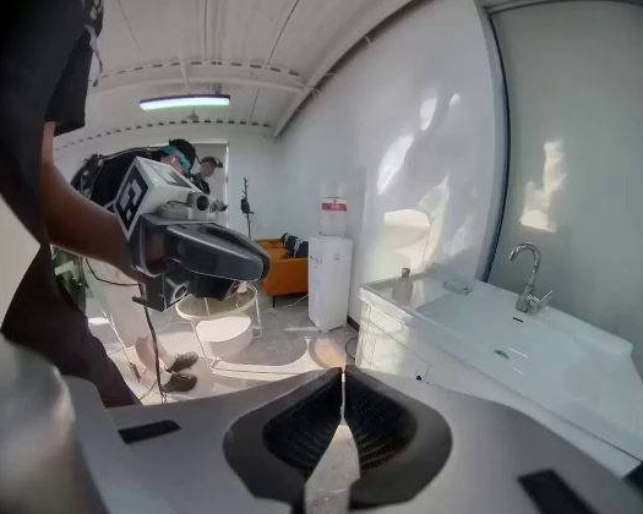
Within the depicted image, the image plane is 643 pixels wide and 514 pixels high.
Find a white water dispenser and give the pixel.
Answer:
[331,280]

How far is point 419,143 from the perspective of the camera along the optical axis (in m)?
0.912

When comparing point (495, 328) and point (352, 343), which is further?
point (352, 343)

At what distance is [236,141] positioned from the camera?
358.6cm

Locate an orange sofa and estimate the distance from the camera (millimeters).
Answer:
(282, 266), 2030 millimeters

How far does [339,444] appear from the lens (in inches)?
22.89

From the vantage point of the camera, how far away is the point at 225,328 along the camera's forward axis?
134.4 centimetres

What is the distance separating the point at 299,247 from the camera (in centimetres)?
265.9

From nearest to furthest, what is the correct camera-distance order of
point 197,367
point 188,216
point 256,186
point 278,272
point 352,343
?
point 188,216, point 197,367, point 352,343, point 278,272, point 256,186

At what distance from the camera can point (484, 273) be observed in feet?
2.412

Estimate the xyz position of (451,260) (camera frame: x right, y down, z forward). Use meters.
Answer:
(0.654, 0.005, 0.803)

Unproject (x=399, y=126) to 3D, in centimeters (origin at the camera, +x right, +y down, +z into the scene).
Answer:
(48.4, -87.0, 102.4)

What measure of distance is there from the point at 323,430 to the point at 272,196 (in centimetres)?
436.8

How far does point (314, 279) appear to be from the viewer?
5.413 feet

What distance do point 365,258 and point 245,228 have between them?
3294 mm

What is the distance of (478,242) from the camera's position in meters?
0.670

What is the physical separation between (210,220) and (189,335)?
184.1 cm

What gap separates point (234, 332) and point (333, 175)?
1.692 metres

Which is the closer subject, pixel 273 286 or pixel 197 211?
pixel 197 211
